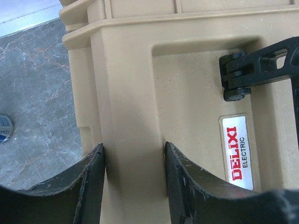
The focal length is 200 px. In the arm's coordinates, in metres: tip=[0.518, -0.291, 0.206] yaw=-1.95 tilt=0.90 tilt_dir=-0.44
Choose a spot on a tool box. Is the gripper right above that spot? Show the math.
Tool box: at (130, 102)
Where the gripper would land: (136, 149)
Gap right in the image ~ -0.004 m
Gap up in the image ~ 0.033 m
Image right, in the arm's axes = (cos(yaw), sin(yaw)) = (cos(-1.95), sin(-1.95)) = (-0.370, -0.929)
Image up, in the arm's axes = (-sin(yaw), cos(yaw)) = (0.929, -0.370)
Move = gap right * image right + gap up * image up = -0.004 * (-0.370, -0.929) + 0.033 * (0.929, -0.370) = (0.032, -0.008) m
Goal = tip + move = (0.518, -0.291) + (0.032, -0.008) = (0.550, -0.299) m
Distance to move = sqrt(0.032**2 + (-0.008)**2) = 0.033 m
Lined up (within 0.02 m)? 0.033 >= 0.02, so no
